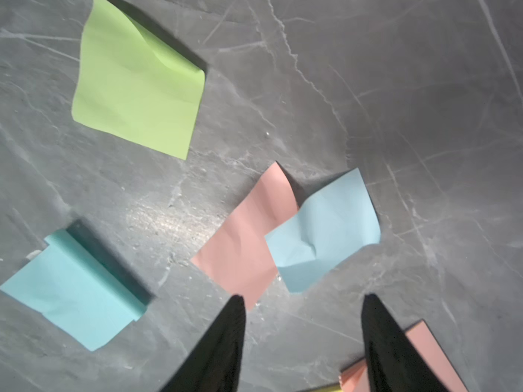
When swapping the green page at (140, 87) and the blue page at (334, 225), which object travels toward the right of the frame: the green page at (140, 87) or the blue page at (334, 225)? the green page
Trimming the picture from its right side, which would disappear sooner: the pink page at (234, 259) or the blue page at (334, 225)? the blue page
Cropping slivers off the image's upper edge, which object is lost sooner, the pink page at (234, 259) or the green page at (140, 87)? the green page
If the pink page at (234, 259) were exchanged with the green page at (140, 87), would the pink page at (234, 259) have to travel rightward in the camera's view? no
